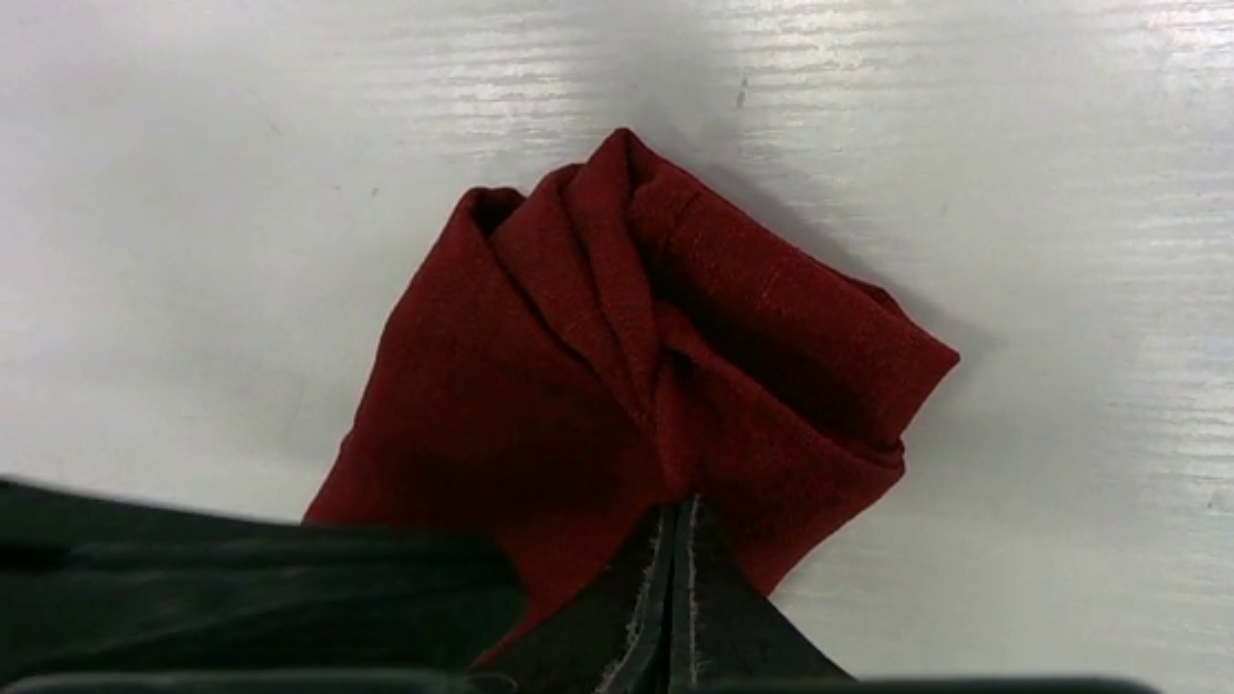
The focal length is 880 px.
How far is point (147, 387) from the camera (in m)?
0.234
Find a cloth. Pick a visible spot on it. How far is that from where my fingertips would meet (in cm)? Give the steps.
Where the fingertips would meet: at (681, 521), depth: about 14.9 cm
Cloth: at (607, 348), depth: about 15.6 cm
Forward = object depth - fingertip depth = 15.6 - 14.9 = 0.7 cm
Right of the fingertips: about -1.4 cm
Down from the fingertips: about -3.0 cm
Distance = sqrt(forward^2 + right^2 + down^2) = sqrt(0.7^2 + (-1.4)^2 + (-3.0)^2) = 3.4 cm
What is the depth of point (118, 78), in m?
0.204
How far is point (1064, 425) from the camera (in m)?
0.160
